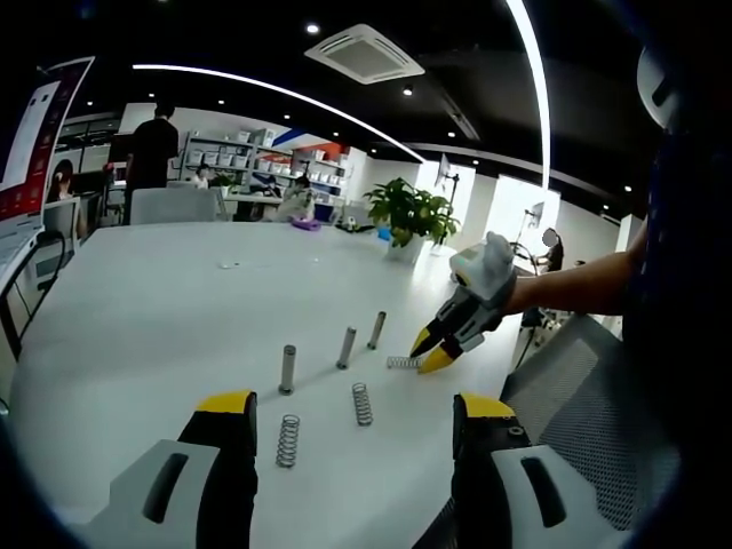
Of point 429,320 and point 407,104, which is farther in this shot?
point 407,104

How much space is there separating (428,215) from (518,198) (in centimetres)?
517.7

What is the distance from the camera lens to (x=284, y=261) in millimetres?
660

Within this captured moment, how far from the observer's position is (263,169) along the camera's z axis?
16.643 ft

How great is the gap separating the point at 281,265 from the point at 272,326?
30.6 cm

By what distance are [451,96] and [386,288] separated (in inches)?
160.35

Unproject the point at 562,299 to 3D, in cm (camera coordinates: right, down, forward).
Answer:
(30.0, 2.1, 26.5)

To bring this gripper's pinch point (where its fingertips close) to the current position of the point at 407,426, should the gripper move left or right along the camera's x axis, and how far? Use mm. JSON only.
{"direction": "right", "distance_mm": 48}

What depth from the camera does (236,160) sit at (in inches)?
185.66

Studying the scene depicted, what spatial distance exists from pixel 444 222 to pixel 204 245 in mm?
873

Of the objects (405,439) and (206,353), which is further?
(206,353)

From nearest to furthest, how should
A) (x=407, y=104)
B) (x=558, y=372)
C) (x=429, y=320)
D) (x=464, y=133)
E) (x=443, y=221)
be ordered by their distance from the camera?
(x=558, y=372) < (x=429, y=320) < (x=443, y=221) < (x=407, y=104) < (x=464, y=133)

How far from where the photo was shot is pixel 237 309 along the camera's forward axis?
1.197ft

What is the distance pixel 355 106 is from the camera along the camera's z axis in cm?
414.2

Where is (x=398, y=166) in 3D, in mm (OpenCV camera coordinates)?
(1099, -3350, 6208)

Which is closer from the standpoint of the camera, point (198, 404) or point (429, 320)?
point (198, 404)

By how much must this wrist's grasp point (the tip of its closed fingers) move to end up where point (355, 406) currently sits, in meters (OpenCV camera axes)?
(-0.009, 0.075, 0.125)

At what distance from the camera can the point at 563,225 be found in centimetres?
369.7

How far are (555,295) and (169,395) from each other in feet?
1.64

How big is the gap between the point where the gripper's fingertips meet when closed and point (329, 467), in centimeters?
11.1

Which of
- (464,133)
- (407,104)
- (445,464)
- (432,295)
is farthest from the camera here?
(464,133)

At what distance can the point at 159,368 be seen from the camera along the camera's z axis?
7.56 inches

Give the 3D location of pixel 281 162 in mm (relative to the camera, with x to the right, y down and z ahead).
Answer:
(-1978, -3098, 5375)

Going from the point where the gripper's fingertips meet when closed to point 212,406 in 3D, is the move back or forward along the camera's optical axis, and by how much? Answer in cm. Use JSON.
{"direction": "back", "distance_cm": 3.6}

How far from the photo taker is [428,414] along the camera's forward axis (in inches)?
9.65

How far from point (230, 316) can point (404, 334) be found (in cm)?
29.7

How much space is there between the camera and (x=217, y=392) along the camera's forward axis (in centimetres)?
20.2
